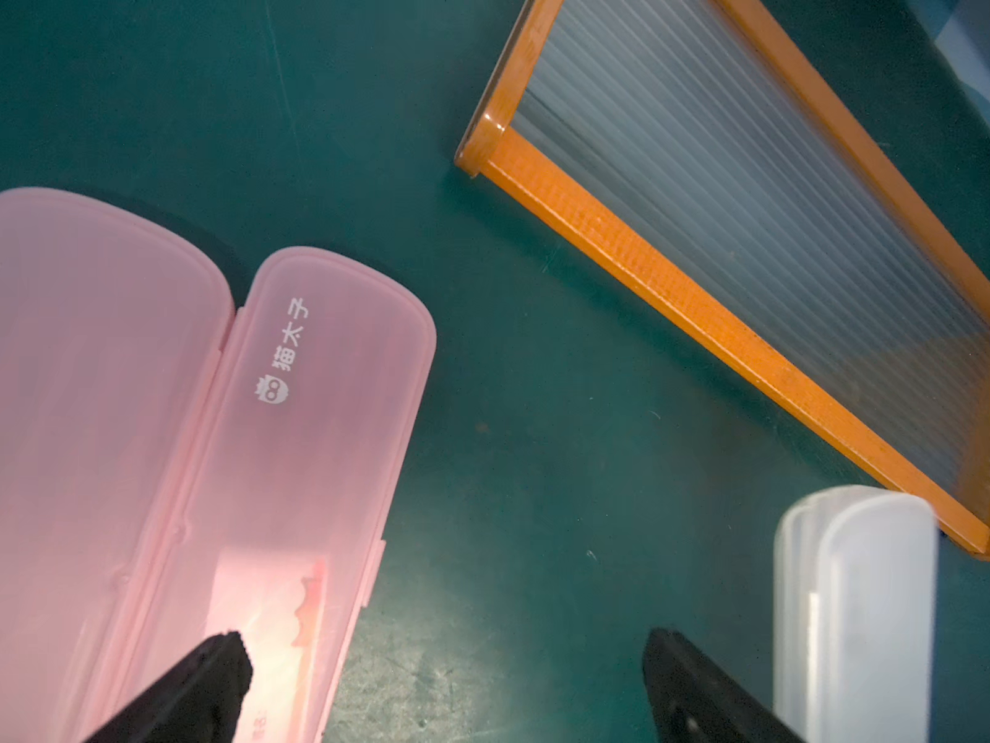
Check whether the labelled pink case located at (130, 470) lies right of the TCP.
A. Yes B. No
B
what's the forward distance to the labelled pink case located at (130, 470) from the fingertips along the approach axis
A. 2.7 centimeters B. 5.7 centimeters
B
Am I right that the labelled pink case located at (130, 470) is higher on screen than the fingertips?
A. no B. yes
B
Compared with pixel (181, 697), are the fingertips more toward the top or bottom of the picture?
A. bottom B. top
B
